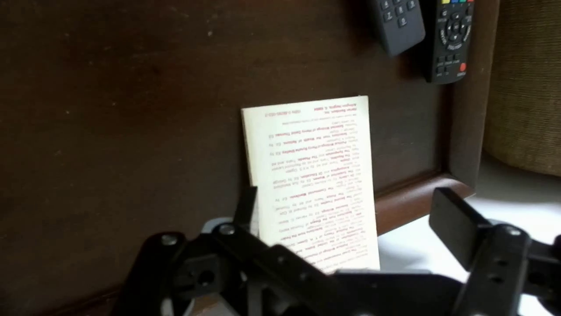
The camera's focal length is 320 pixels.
Depth reading at the spot at x=247, y=89 in inches? -> 10.3 in, roughly.
Tell me the distance from the viewpoint to the spot at x=269, y=148. I need it in inches. -> Approximately 10.7 in.
Let me check the distance from the spot at x=448, y=216 to the spot at x=269, y=148. I need it in inches. -> ~6.2 in
Depth to the spot at x=79, y=106, please. I need it in inches. -> The camera is 8.5 in from the spot at x=79, y=106.
For this image, determine the depth of the spot at x=82, y=200. I need it in inches. -> Maybe 9.2 in.
Range to the spot at x=402, y=275 in inches? -> Roughly 3.7 in.
Tell me the distance from the viewpoint to the spot at x=276, y=37. I need it in inches. -> It's 10.3 in away.
Say the depth of the spot at x=448, y=216. I need it in inches. -> The camera is 5.6 in from the spot at x=448, y=216.
